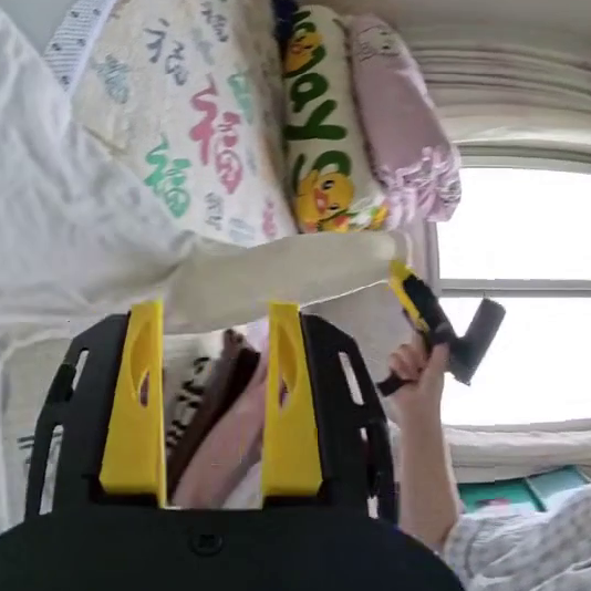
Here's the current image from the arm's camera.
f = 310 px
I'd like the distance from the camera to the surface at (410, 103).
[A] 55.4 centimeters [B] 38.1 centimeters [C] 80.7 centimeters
C
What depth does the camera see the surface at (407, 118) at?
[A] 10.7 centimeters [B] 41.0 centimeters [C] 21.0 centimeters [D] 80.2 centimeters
D
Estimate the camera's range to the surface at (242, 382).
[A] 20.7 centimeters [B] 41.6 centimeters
B
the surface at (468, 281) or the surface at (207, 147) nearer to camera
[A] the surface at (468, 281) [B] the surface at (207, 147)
B
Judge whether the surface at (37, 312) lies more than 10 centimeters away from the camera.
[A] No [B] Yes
B
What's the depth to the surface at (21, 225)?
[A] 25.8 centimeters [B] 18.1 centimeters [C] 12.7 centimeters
B
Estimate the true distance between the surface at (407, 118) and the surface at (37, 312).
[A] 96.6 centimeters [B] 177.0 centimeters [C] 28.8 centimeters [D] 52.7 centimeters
A
